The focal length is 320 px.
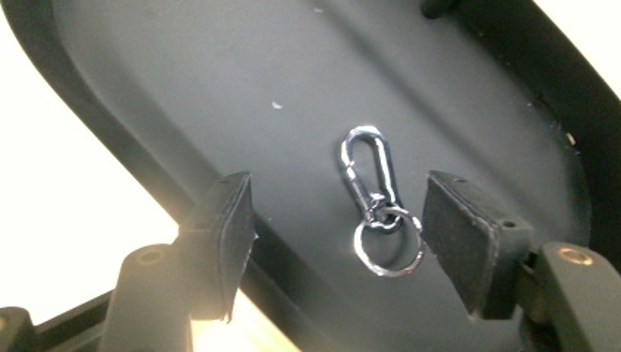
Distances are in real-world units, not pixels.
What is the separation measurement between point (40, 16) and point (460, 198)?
184 mm

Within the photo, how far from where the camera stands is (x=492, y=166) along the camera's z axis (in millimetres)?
150

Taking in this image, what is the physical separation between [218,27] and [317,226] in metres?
0.102

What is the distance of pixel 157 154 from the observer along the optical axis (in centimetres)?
14.4

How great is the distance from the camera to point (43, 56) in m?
0.129

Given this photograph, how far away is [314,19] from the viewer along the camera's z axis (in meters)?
0.147

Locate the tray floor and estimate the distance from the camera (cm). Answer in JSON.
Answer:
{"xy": [242, 81], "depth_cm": 14.5}

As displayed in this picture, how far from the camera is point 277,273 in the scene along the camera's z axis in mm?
146

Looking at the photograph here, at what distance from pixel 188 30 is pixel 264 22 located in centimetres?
3.5

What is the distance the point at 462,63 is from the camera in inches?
5.87

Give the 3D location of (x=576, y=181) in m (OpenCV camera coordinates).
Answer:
(0.128, 0.003, 0.151)

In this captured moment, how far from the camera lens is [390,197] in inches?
5.76

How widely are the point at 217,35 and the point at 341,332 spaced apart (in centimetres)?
14.8

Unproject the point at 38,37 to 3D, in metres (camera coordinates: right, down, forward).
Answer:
(-0.114, -0.058, 0.133)

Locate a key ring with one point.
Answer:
(372, 197)

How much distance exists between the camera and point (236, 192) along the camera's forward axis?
0.086m
